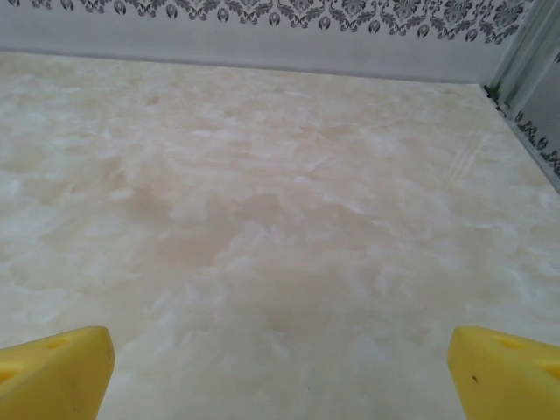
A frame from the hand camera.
- If I'm looking through this camera, how far away is the point at <47, 385>? Tell me briefly.
- The camera depth at the point at <47, 385> is 6.9 cm.
- How far is the point at <507, 199> from me, looking through this camera? Use a full sentence.
- The camera is separated from the point at <507, 199> by 28.5 cm.
- Which is further into the scene, the point at <495, 142> or the point at <486, 299>? Use a full sentence.
- As for the point at <495, 142> and the point at <486, 299>, the farther away is the point at <495, 142>.
- Hey, which is nearer the camera, the point at <391, 82> or the point at <206, 249>? Use a full sentence.
- Comparing the point at <391, 82> with the point at <206, 249>, the nearer to the camera is the point at <206, 249>.
- Tell me the distance from the camera to the point at <214, 130>. Use a full sentence.
- The distance from the camera to the point at <214, 130> comes out to 31.1 cm.
